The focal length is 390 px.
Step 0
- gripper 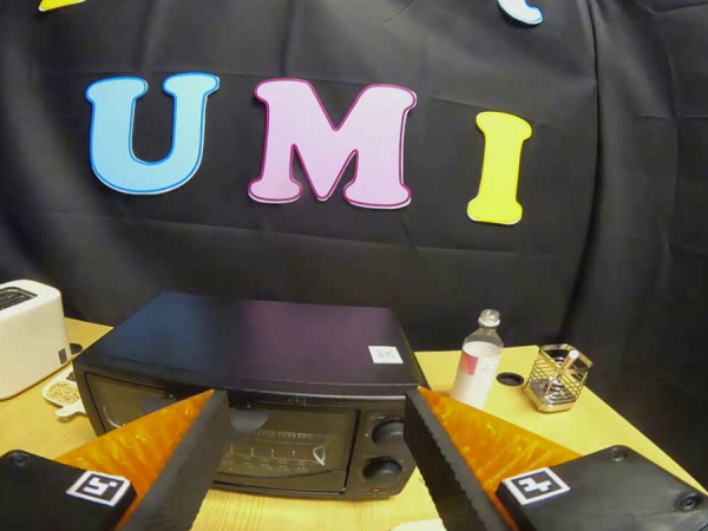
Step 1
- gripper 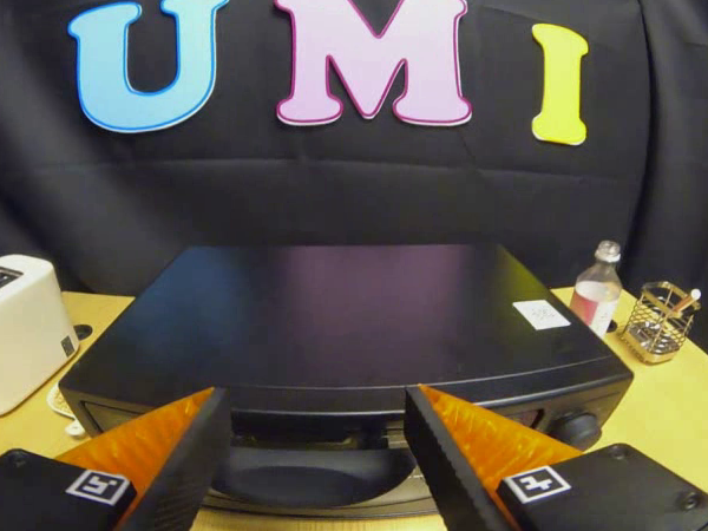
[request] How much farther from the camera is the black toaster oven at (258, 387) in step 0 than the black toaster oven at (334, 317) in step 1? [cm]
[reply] 5.2 centimetres.
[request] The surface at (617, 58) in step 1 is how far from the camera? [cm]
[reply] 66.6 centimetres.
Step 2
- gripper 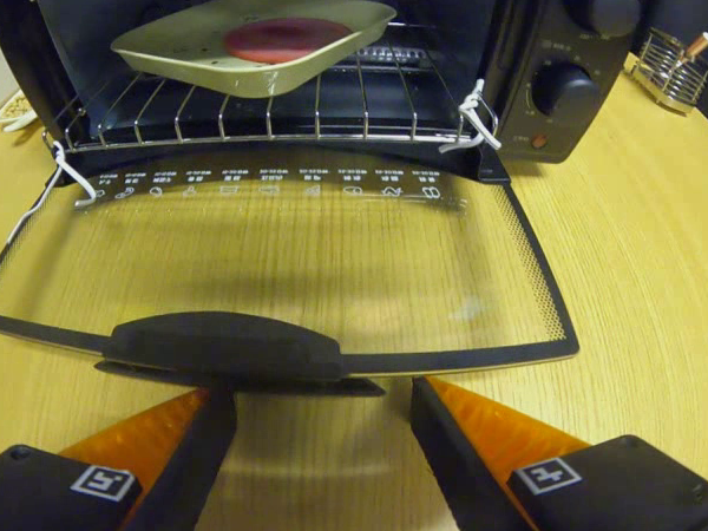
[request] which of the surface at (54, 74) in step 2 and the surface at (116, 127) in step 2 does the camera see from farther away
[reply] The surface at (116, 127) in step 2.
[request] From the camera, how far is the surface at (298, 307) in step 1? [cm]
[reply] 25.4 centimetres.
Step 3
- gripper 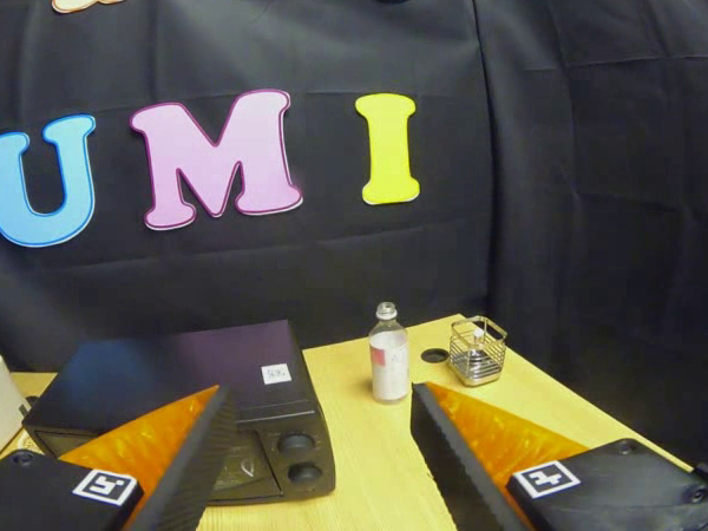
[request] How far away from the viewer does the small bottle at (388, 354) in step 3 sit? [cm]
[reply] 60.9 centimetres.
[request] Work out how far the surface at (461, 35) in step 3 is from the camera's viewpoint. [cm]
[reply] 96.7 centimetres.
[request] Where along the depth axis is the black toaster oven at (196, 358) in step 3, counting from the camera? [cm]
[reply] 44.2 centimetres.
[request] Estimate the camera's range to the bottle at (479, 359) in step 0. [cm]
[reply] 53.9 centimetres.
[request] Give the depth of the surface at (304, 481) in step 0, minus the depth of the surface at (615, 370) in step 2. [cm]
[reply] 17.0 centimetres.
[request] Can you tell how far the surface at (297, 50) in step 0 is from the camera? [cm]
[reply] 75.4 centimetres.
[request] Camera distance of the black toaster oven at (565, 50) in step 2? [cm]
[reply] 15.0 centimetres.
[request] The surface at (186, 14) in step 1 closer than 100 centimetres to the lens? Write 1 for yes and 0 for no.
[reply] 1
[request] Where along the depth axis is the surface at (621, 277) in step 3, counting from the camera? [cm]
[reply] 84.9 centimetres.
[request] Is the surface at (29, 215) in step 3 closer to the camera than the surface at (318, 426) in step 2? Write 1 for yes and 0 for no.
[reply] 0
